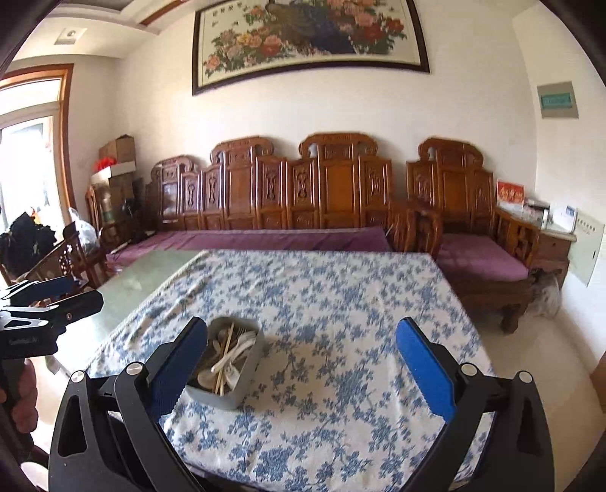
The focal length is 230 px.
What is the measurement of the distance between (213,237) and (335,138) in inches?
42.10

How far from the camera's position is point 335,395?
0.362 meters

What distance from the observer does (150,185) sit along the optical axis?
5.841ft

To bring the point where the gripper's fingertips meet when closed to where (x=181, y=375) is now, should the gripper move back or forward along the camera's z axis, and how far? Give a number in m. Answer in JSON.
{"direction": "back", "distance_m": 0.047}

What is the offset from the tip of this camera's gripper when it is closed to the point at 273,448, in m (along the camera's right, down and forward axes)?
(-0.045, 0.265, 0.141)

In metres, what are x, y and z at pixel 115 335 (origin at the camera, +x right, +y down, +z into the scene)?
(-0.543, 0.234, 0.491)

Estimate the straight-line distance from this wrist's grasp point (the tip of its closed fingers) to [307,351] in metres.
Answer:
0.381

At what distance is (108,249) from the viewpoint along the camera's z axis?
143.7 cm

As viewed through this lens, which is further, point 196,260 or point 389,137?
point 389,137

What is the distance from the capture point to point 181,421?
299mm

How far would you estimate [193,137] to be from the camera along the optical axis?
1594 millimetres

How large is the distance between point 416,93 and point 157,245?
7.008 ft

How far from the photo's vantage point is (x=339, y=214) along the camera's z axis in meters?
1.498

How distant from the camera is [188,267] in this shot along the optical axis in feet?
2.837

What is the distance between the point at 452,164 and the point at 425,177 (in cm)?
24.1

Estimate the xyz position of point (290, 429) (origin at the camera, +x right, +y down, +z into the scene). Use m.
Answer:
(-0.018, 0.284, 0.304)

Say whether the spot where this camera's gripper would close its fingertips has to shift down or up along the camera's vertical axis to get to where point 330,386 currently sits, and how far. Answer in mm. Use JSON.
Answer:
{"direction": "down", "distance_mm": 206}

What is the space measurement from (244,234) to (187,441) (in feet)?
4.495

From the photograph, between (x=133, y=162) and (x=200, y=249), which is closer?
(x=200, y=249)

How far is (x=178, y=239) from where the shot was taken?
1.565 meters

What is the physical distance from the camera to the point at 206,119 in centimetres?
151.4

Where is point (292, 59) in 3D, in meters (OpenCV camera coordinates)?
(-0.066, -1.385, 1.211)

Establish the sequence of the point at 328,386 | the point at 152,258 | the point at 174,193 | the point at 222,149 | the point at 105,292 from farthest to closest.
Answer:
1. the point at 174,193
2. the point at 222,149
3. the point at 152,258
4. the point at 105,292
5. the point at 328,386

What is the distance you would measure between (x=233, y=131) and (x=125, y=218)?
1.198m

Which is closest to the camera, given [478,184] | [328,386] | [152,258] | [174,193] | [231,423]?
[231,423]

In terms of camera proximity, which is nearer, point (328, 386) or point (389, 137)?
point (328, 386)

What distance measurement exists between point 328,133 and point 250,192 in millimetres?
685
